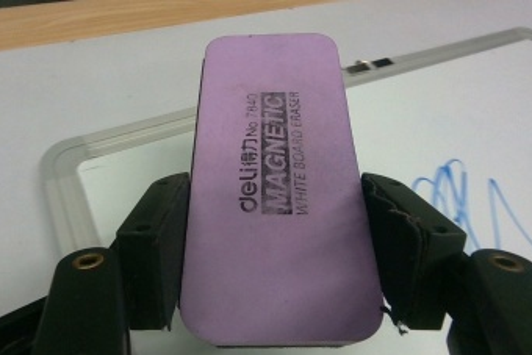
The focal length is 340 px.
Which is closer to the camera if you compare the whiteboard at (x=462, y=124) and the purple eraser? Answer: The purple eraser
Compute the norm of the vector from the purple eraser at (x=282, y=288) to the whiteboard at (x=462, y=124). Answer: 23.0 cm
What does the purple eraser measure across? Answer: 4.6 cm
